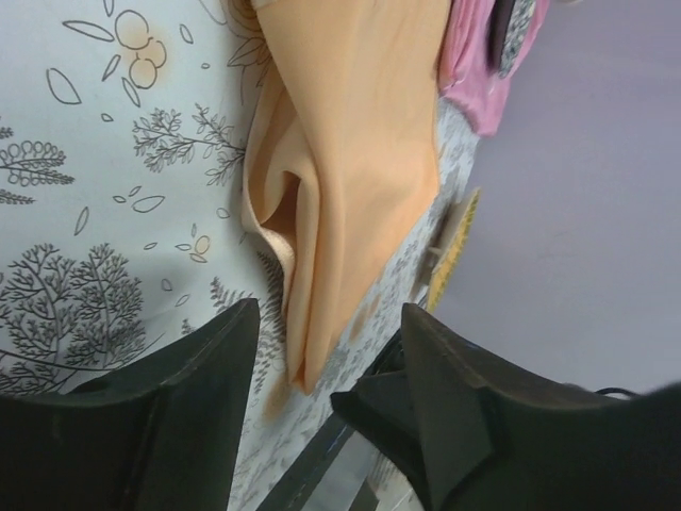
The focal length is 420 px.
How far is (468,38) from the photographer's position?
0.324 m

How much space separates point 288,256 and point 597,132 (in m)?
0.758

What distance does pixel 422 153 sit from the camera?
1.239ft

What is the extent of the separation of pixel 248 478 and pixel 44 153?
25.7 centimetres

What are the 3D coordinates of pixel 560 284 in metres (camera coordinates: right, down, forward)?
(0.437, 0.049, 0.795)

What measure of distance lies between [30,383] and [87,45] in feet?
0.279

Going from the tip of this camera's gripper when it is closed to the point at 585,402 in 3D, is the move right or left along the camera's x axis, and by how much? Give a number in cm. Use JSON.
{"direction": "right", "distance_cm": 3.9}

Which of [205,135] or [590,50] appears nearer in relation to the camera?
[205,135]

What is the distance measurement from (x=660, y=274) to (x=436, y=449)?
2.727 feet

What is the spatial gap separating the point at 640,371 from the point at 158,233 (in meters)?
0.916

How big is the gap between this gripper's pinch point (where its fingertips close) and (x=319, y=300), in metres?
0.060

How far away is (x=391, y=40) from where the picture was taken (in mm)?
237

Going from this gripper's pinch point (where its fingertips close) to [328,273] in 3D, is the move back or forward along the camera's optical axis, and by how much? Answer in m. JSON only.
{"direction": "forward", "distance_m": 0.044}

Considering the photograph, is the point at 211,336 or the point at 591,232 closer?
the point at 211,336

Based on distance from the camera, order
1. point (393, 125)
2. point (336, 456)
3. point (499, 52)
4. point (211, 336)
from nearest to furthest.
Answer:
point (211, 336), point (393, 125), point (499, 52), point (336, 456)

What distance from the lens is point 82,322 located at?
0.116 m

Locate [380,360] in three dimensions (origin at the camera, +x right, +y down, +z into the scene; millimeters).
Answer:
(71, 148, 610)

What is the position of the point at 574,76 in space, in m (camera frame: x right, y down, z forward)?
(0.421, -0.318, 0.717)

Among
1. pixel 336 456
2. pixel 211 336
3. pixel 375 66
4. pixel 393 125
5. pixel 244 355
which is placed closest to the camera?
pixel 211 336

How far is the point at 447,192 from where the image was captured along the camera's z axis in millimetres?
623

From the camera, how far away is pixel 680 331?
2.379 ft

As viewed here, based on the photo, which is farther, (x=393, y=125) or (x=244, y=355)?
(x=393, y=125)

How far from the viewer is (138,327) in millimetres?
136

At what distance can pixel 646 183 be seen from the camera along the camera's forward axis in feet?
2.310

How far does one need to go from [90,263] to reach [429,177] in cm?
33.6

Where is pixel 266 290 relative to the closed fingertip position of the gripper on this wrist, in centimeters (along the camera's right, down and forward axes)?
(-3.1, -0.3, 6.0)

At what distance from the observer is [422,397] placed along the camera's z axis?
0.112 meters
